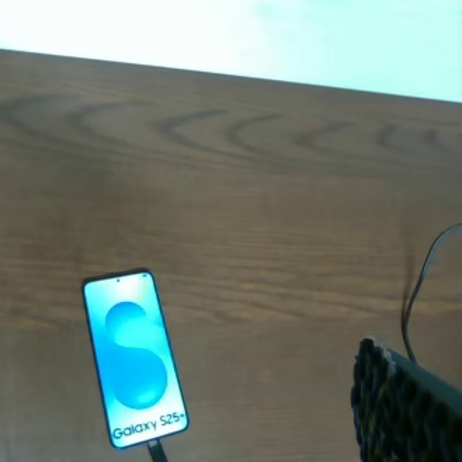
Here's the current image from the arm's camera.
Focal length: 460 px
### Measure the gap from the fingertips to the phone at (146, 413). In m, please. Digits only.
0.361

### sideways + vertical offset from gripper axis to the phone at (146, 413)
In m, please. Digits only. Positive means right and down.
(-0.016, 0.283)

